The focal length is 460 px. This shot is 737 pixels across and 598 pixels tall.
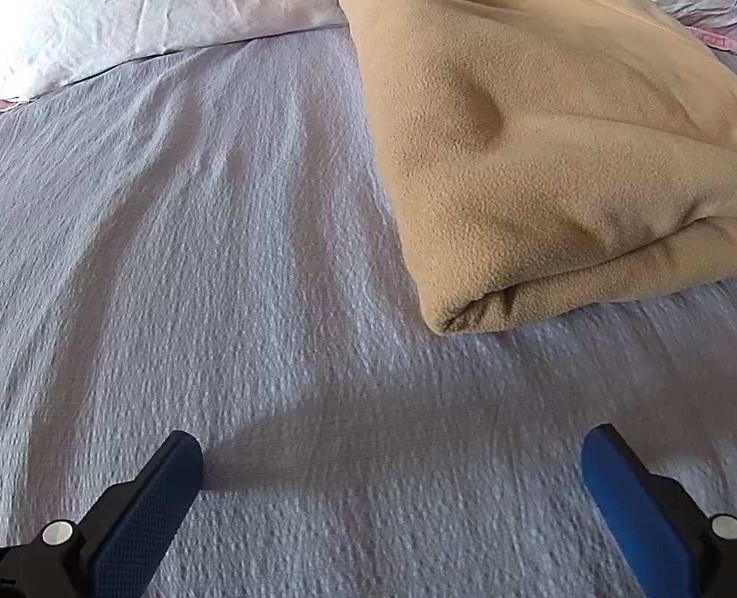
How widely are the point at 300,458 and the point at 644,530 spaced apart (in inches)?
3.21

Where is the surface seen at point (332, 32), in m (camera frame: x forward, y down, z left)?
(0.284, -0.189, 0.028)

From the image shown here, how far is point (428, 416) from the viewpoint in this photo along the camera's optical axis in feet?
0.377

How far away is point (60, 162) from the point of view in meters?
0.213

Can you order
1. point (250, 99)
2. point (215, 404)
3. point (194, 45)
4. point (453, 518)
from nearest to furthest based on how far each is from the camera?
point (453, 518) < point (215, 404) < point (250, 99) < point (194, 45)

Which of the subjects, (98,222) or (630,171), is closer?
(630,171)

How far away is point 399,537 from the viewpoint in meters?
0.096

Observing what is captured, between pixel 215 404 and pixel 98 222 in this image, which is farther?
pixel 98 222

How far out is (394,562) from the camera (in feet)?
0.304

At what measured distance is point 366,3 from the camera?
0.182 metres

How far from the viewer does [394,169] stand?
0.447 ft

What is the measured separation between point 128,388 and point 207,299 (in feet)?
0.130

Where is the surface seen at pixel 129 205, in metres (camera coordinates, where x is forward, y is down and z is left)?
(0.179, -0.041, 0.106)

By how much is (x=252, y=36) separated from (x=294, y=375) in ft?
0.890

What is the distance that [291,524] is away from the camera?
9.9 centimetres

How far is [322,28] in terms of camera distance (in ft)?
0.945

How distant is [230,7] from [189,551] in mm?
309

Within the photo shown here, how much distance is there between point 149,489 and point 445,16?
18.7 cm

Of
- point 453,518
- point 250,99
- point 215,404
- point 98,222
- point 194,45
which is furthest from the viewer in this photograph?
point 194,45

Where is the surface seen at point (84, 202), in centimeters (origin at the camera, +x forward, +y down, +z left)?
(18.5, -4.7, 13.7)

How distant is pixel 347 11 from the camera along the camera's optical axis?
0.645 feet

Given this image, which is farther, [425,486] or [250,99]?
[250,99]

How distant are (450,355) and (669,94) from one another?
146mm
